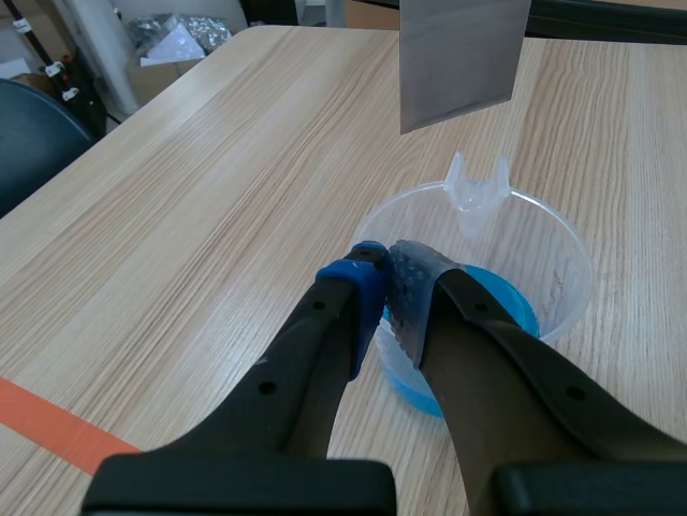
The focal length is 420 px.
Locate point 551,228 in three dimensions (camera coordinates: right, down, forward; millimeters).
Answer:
(86, -16, 177)

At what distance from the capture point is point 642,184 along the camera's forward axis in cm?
30.6

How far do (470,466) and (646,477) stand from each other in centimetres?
4.8

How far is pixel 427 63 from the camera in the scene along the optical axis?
169mm

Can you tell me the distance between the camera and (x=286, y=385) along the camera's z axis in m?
0.069

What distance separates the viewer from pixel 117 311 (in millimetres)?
281

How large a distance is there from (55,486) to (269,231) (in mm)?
194

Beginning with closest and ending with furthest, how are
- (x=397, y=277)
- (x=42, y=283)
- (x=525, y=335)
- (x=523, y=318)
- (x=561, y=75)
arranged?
(x=525, y=335) < (x=397, y=277) < (x=523, y=318) < (x=42, y=283) < (x=561, y=75)

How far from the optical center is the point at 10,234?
0.346 metres

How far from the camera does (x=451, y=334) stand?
95 mm

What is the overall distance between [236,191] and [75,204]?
14.6 centimetres

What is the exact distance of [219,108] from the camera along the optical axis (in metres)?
0.450

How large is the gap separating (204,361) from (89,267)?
136mm

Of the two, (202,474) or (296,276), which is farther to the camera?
(296,276)

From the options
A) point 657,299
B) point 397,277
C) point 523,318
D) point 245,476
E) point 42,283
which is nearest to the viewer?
point 245,476

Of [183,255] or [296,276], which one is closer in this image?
[296,276]

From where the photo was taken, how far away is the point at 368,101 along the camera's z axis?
42.5 cm

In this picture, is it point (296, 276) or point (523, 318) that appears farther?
point (296, 276)

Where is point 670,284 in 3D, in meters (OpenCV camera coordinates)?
(0.193, 0.011, 0.249)

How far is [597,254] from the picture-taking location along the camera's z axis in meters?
0.270

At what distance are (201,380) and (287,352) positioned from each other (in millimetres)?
186

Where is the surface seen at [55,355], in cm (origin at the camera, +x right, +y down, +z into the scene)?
(-18.3, 5.6, 26.2)

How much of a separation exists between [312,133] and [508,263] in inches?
9.84
